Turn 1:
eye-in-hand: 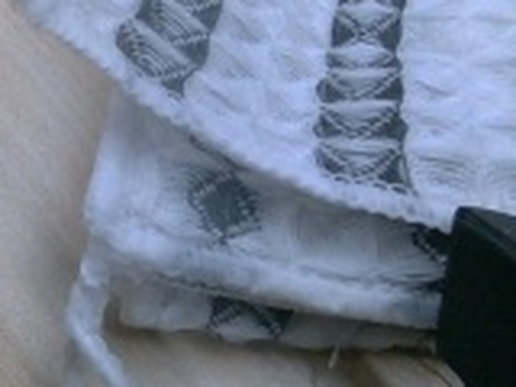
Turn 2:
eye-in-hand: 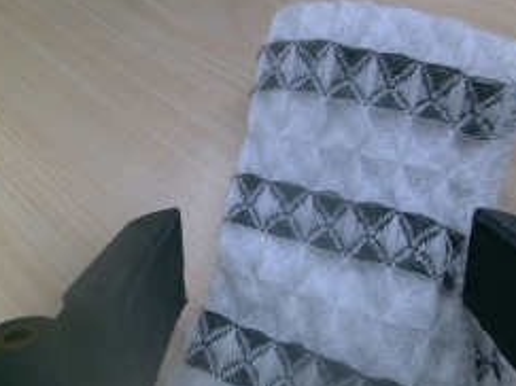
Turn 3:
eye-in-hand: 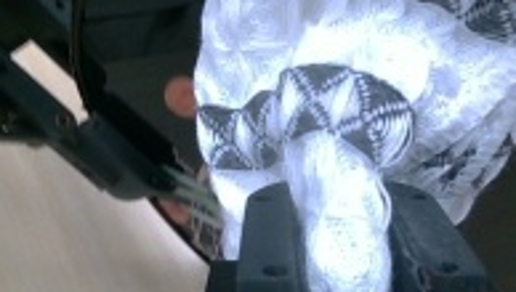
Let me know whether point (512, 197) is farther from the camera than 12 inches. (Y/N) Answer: N
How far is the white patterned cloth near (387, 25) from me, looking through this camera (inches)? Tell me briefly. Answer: 3.9 inches.
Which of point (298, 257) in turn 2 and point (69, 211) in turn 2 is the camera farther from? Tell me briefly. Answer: Looks like point (69, 211) in turn 2.
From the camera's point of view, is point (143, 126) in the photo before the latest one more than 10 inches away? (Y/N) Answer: N
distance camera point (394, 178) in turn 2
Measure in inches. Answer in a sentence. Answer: The depth is 4.0 inches.
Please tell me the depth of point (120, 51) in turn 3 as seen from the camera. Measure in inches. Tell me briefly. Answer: Close to 6.9 inches.
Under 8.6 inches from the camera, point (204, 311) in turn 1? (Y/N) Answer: Y
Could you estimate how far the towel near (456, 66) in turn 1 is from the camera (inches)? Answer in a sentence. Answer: Its depth is about 5.3 inches.
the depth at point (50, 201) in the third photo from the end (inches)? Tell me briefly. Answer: Roughly 5.0 inches from the viewpoint.
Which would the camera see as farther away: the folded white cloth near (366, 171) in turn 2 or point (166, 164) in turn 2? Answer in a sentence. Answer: Point (166, 164) in turn 2 sits farther back.
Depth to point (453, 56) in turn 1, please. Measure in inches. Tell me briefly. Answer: 5.3 inches from the camera.
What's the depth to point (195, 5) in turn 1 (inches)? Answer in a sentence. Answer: The camera is 4.6 inches from point (195, 5) in turn 1.
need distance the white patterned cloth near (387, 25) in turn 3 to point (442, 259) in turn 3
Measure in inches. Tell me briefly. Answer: roughly 1.7 inches
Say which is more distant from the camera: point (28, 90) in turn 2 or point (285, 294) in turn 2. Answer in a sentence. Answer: That would be point (28, 90) in turn 2.
